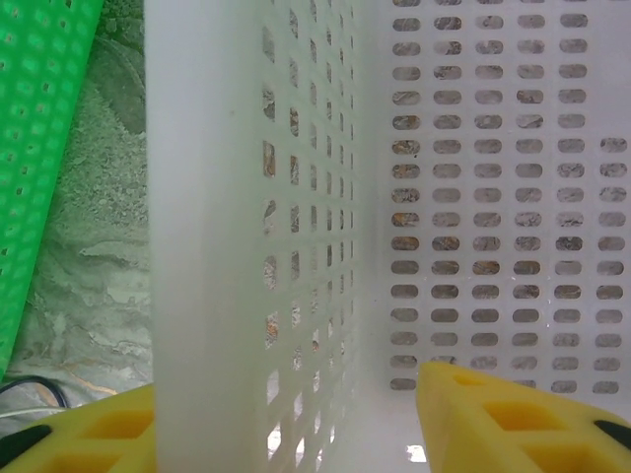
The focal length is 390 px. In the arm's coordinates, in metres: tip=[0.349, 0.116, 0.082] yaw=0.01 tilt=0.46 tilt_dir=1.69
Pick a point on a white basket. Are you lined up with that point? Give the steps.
White basket: pixel (388, 181)
Going straight down, the gripper lands at: (321, 382)
Error right in the picture ≈ 0.025 m
Error up in the picture ≈ 0.058 m
Picture right, in the arm's axes = (cos(yaw), sin(yaw)) = (cos(0.01), sin(0.01)) = (1.000, 0.010)
Picture up, in the arm's axes = (-sin(yaw), cos(yaw)) = (-0.010, 1.000)
Move = error right × picture right + error up × picture up = 0.025 × (1.000, 0.010) + 0.058 × (-0.010, 1.000) = (0.024, 0.058) m
Goal = tip + move = (0.349, 0.116) + (0.024, 0.058) = (0.373, 0.174) m
Distance to move = √(0.024² + 0.058²) = 0.063 m
Lined up (within 0.02 m)? 0.063 ≥ 0.02, so no
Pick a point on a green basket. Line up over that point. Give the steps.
Green basket: pixel (46, 34)
Going straight down, the gripper lands at: (321, 382)
Error right in the picture ≈ -0.087 m
Error up in the picture ≈ 0.102 m
Picture right, in the arm's axes = (cos(yaw), sin(yaw)) = (cos(0.01), sin(0.01)) = (1.000, 0.010)
Picture up, in the arm's axes = (-sin(yaw), cos(yaw)) = (-0.010, 1.000)
Move = error right × picture right + error up × picture up = -0.087 × (1.000, 0.010) + 0.102 × (-0.010, 1.000) = (-0.088, 0.101) m
Goal = tip + move = (0.349, 0.116) + (-0.088, 0.101) = (0.261, 0.217) m
Distance to move = √((-0.088)² + 0.101²) = 0.134 m
Lined up before the move (within 0.02 m)? 0.134 ≥ 0.02, so no
